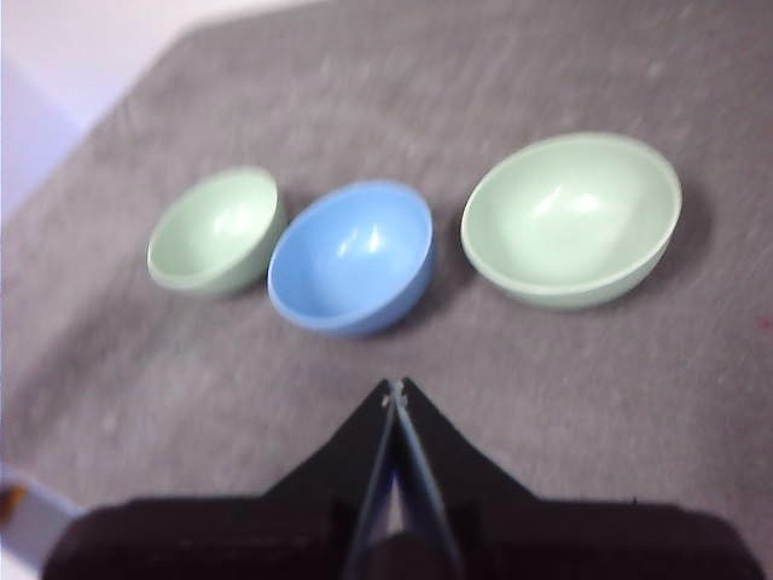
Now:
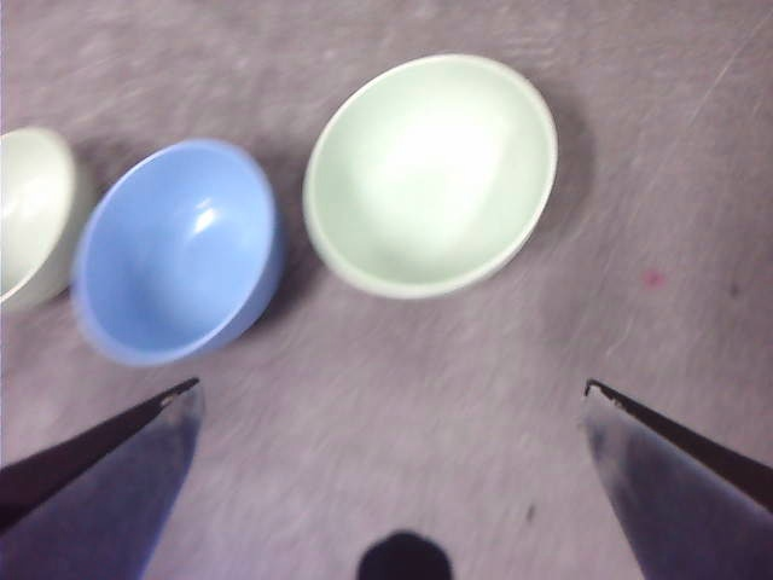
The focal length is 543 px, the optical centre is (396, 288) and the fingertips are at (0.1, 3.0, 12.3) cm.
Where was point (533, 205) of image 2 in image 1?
[657, 239]
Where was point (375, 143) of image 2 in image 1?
[520, 197]
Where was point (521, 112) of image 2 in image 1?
[650, 180]
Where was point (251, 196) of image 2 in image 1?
[414, 225]
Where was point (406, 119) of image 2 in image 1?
[548, 181]
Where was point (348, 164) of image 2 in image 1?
[496, 209]
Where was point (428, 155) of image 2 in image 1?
[563, 212]
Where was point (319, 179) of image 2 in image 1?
[474, 213]
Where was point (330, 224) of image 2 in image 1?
[479, 245]
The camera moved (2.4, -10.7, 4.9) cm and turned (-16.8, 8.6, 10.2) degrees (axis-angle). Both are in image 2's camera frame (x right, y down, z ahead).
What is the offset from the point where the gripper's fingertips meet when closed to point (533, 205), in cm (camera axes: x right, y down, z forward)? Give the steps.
Match in image 1: (657, 239)
Lens distortion: small
Corrected for the turn = (657, 239) rotated by (16.8, -8.6, -10.2) degrees = (552, 37)
Parallax in y = 37 - 205 = -168 px
Pixels from centre = 37 - 288 = -251 px
Depth = (focal length × move down - pixels from centre × move ahead) / parallax = (543 × (-10.7) - (-251) × 4.9) / (-168) = (-5810.1 - (-1229.9)) / (-168) = -4580.2 / (-168) = 27.3 cm
Right of the camera = (x - centre x) × depth / focal length = (533 - 396) × 27.3 / 543 = 6.9 cm
Down from the camera = (y - centre y) × depth / focal length = (205 - 288) × 27.3 / 543 = -4.2 cm
From the fingertips = (right, down, depth) - fingertips = (6.9, -4.2, 27.3) - (0.1, 3.0, 12.3) = (6.8, -7.2, 15.0) cm
Between the fingers? no
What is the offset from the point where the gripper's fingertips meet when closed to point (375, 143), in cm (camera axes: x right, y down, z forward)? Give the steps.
Match in image 1: (520, 197)
Lens distortion: small
Corrected for the turn = (520, 197) rotated by (16.8, -8.6, -10.2) degrees = (410, 8)
Parallax in y = 8 - 143 = -135 px
Pixels from centre = 8 - 288 = -280 px
Depth = (focal length × move down - pixels from centre × move ahead) / parallax = (543 × (-10.7) - (-280) × 4.9) / (-135) = (-5810.1 - (-1372)) / (-135) = -4438.1 / (-135) = 32.9 cm
Right of the camera = (x - centre x) × depth / focal length = (375 - 396) × 32.9 / 543 = -1.3 cm
Down from the camera = (y - centre y) × depth / focal length = (143 - 288) × 32.9 / 543 = -8.8 cm
From the fingertips = (right, down, depth) - fingertips = (-1.3, -8.8, 32.9) - (0.1, 3.0, 12.3) = (-1.4, -11.8, 20.6) cm
Between the fingers? no
